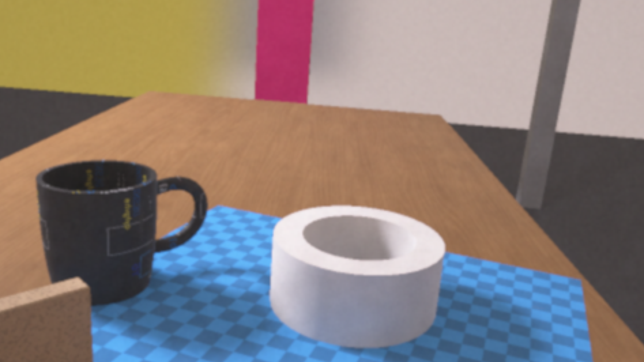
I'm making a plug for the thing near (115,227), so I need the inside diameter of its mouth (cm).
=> 6
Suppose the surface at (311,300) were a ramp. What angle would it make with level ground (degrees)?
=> 90
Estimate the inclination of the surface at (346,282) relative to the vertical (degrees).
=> 0
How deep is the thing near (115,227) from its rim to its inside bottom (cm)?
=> 7
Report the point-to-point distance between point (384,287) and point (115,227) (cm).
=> 17
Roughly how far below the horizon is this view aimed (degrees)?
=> 17
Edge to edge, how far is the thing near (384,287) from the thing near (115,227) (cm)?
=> 6
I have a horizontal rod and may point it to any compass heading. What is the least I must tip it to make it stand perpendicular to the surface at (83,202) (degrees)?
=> 0
